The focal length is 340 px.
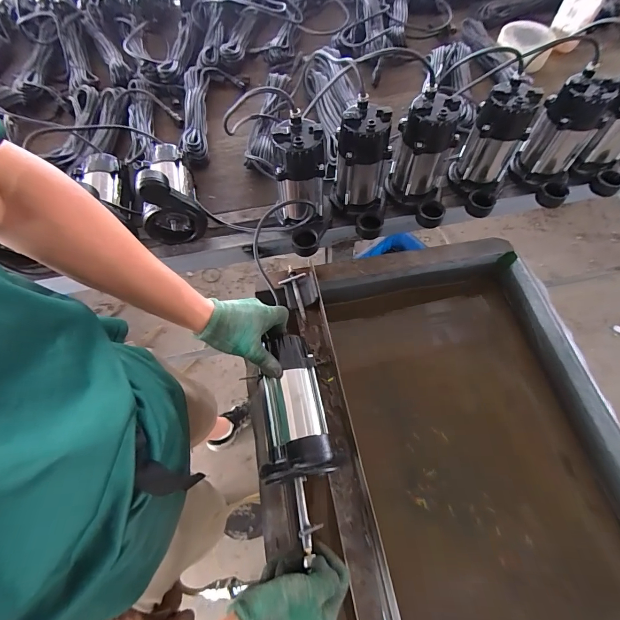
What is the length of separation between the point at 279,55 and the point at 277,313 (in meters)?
0.841

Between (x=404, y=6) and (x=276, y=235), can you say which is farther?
(x=404, y=6)

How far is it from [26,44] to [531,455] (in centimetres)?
166.4

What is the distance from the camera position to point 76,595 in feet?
0.920

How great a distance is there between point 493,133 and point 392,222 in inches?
9.46

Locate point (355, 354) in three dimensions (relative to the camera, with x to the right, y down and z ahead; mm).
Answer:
(120, 118, 888)

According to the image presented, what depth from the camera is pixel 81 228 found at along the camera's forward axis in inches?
13.41

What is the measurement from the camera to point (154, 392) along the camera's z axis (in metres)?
0.437

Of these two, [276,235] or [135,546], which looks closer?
[135,546]

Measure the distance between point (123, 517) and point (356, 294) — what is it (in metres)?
0.551

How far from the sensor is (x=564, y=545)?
60.7 cm

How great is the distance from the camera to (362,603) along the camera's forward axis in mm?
437

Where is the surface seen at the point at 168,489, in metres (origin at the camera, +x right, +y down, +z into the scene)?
(-0.164, 0.208, 0.390)

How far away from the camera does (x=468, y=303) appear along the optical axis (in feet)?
2.752

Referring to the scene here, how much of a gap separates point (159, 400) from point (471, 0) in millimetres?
1436

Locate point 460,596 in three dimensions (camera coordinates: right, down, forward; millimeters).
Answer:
(278, 532, 624)

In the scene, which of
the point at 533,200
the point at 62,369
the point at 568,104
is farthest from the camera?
the point at 533,200

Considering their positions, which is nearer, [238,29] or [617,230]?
[238,29]

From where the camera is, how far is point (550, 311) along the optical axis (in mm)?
650

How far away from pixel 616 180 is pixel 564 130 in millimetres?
191

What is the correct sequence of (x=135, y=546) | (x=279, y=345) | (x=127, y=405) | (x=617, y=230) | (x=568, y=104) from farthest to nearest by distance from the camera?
(x=617, y=230) → (x=568, y=104) → (x=279, y=345) → (x=135, y=546) → (x=127, y=405)

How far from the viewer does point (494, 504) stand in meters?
0.688

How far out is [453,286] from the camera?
78.3cm
